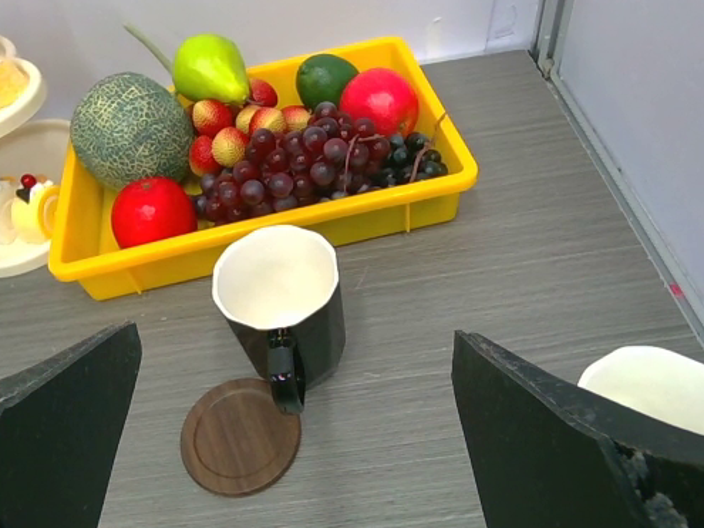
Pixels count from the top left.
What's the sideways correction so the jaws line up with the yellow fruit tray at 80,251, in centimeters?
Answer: About 20.1 cm left.
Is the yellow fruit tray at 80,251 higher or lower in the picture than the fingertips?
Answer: In the picture, the yellow fruit tray at 80,251 appears higher than the fingertips.
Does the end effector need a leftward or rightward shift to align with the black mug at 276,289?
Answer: From what I can see, left.
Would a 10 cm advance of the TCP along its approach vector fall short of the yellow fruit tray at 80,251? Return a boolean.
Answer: true
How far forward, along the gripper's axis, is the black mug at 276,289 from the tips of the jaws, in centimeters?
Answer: Roughly 15.7 cm ahead of the tips.
